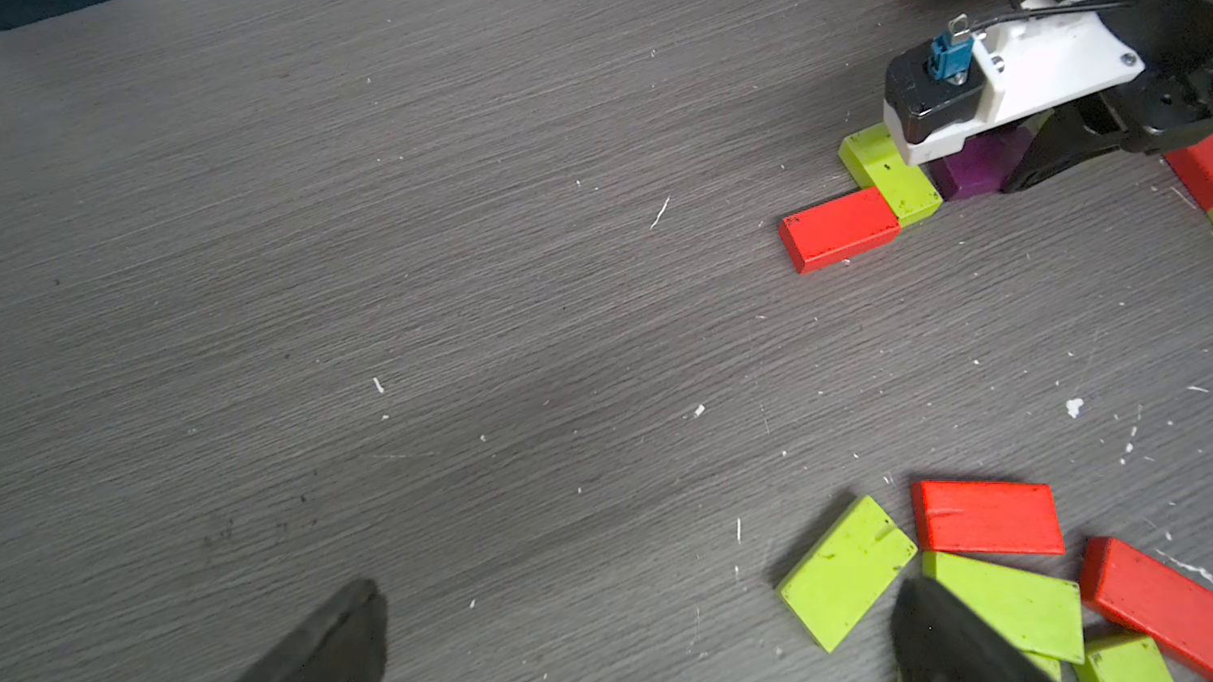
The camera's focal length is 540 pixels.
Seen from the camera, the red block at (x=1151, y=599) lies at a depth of 9in.
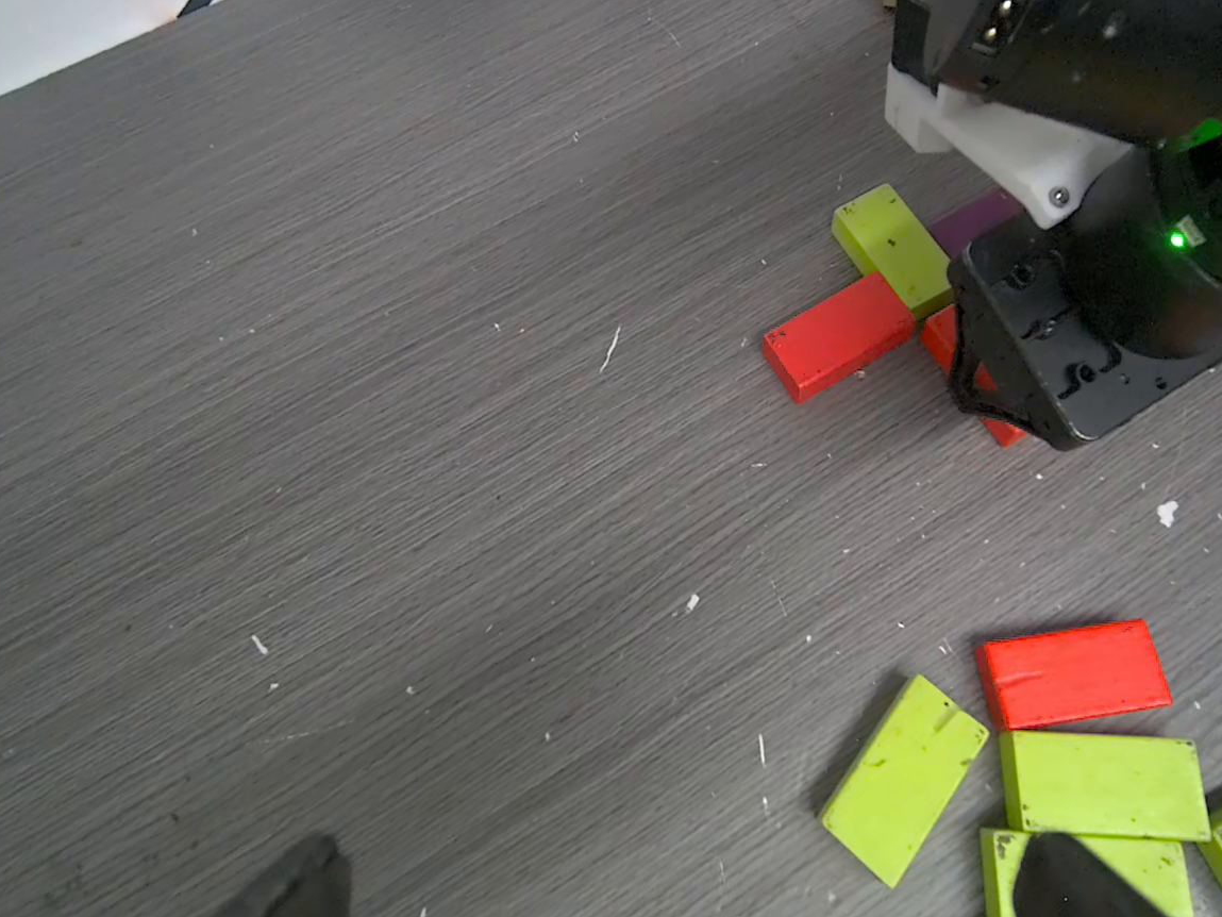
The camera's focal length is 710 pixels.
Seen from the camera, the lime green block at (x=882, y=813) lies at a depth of 9in.
